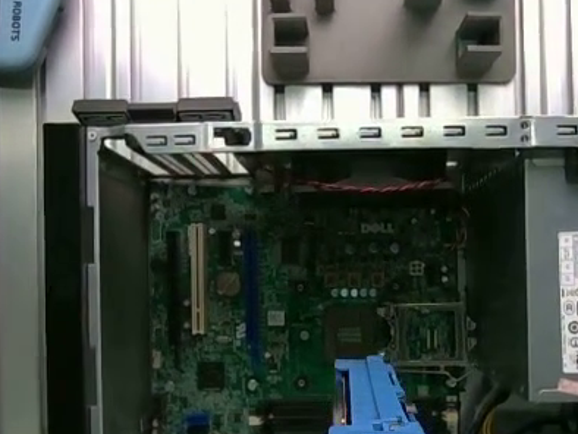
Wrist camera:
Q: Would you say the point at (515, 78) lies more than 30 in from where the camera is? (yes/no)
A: no
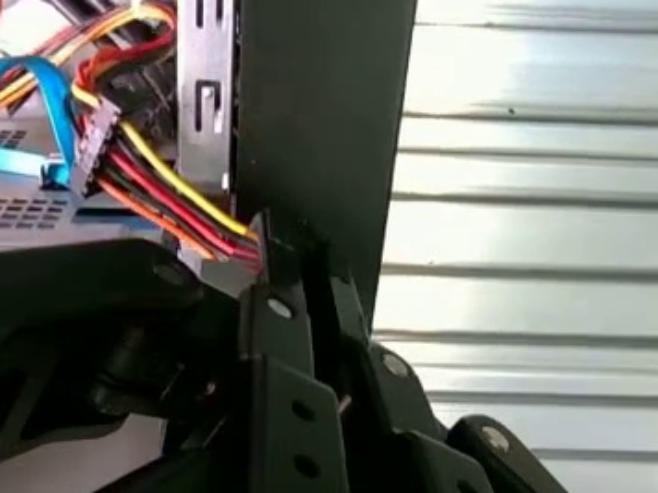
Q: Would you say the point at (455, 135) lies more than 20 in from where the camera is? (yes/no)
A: no
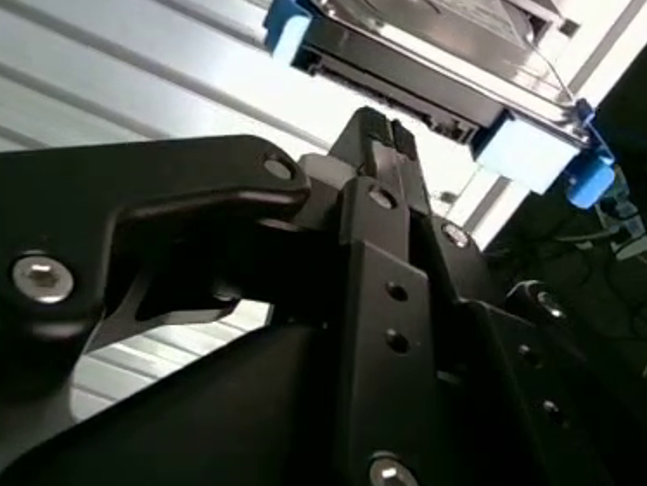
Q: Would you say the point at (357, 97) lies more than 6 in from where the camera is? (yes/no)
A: yes
